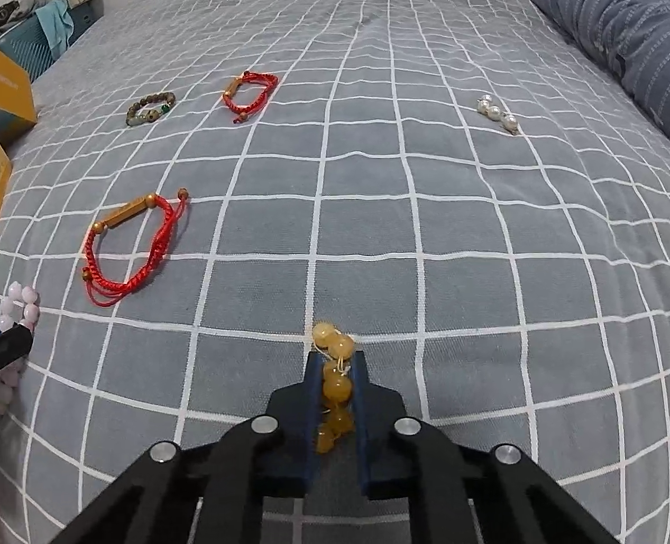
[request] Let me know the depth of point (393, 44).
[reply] Approximately 0.329 m.
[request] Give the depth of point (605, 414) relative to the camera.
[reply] Approximately 0.102 m.
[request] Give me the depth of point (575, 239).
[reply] Approximately 0.151 m.
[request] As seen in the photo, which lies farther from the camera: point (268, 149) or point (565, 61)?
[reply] Point (565, 61).
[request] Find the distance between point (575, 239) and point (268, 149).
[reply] Approximately 0.194 m.
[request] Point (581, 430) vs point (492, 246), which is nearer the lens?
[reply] Point (581, 430).
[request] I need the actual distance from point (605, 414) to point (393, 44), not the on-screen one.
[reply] Approximately 0.419 m.
